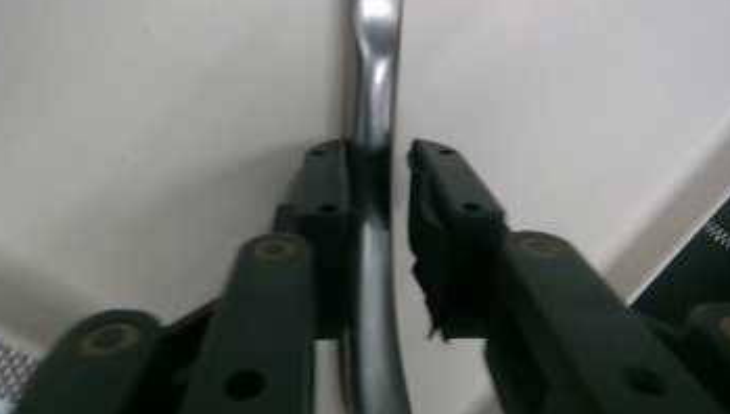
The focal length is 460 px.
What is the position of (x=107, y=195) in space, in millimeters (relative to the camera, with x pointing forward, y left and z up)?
(90, 53, 2)

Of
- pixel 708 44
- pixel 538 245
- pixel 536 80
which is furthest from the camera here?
pixel 708 44

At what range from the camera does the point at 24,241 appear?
0.284 feet

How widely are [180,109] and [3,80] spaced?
0.030 meters

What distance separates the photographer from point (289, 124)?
10.1cm

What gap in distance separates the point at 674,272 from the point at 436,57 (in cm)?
13.9

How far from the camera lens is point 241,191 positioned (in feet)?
0.331

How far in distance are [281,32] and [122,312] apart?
63 mm

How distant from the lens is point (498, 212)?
0.078 m

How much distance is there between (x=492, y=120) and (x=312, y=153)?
5.1 cm

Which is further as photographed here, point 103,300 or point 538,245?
point 103,300

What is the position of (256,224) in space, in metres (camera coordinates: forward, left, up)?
(0.105, 0.025, -0.004)

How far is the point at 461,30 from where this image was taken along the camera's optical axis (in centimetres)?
11.1

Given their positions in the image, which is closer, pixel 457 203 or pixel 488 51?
pixel 457 203

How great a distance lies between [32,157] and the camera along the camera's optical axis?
8.3cm

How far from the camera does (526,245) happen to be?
75mm

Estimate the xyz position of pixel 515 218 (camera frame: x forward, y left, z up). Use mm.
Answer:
(135, -44, -3)

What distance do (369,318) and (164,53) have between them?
72 millimetres

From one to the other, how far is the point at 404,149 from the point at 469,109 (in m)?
0.023

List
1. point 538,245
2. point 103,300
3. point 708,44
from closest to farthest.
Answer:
point 538,245 < point 103,300 < point 708,44

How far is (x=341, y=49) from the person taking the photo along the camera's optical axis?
10.0cm

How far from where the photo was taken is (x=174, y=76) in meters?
0.089
